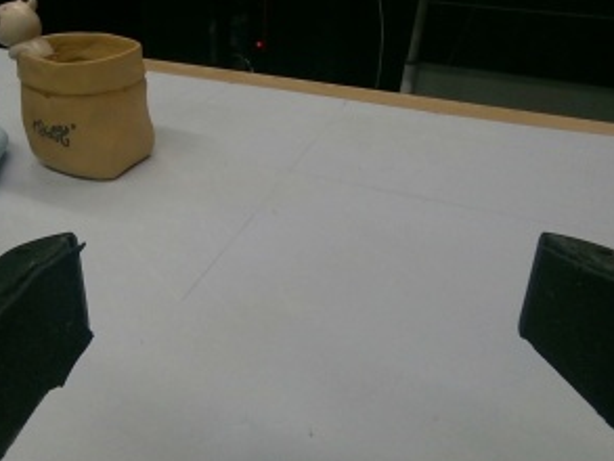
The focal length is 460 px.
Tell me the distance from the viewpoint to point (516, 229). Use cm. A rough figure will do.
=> In this image, the depth of point (516, 229) is roughly 27 cm.
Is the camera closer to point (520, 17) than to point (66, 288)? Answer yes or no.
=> no
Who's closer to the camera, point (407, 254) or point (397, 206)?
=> Checking point (407, 254) against point (397, 206), the one with less depth is point (407, 254).
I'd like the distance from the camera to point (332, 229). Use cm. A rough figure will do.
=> Point (332, 229) appears at a camera distance of 26 cm.
